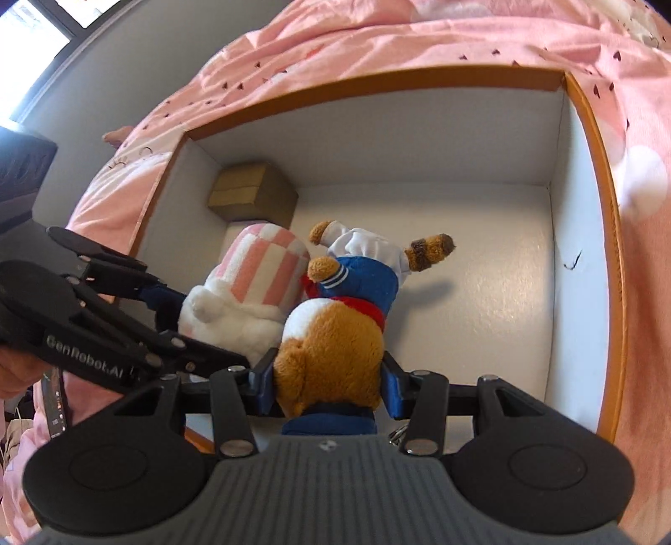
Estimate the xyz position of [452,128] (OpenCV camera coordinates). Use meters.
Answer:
(0.078, -0.099, 0.174)

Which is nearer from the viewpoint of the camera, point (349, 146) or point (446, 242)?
point (446, 242)

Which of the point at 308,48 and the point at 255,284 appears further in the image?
the point at 308,48

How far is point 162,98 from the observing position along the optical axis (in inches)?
42.65

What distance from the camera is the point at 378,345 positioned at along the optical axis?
0.125 metres

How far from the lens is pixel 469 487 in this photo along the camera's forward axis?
1.73 inches

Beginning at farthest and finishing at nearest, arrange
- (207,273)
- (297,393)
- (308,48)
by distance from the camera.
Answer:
(308,48), (207,273), (297,393)

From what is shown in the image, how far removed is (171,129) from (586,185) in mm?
508

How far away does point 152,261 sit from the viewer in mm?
224

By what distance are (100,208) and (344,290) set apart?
0.338m

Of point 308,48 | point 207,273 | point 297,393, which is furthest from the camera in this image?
point 308,48

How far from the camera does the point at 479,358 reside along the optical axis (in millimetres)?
187

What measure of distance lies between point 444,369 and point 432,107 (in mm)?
168

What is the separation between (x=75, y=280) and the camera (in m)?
0.124

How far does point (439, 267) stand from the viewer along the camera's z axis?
21.8cm

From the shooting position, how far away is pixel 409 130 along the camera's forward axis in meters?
0.189

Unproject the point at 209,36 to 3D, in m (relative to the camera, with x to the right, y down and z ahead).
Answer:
(-0.587, -1.197, 1.094)

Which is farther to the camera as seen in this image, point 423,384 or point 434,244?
point 434,244

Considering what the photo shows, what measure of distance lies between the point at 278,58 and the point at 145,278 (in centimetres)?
42.8

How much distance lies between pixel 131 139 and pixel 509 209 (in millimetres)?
565

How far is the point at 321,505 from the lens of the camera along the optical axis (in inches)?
1.66

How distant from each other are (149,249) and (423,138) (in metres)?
0.221

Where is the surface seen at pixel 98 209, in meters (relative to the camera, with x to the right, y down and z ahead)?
(-0.281, -0.088, 0.298)
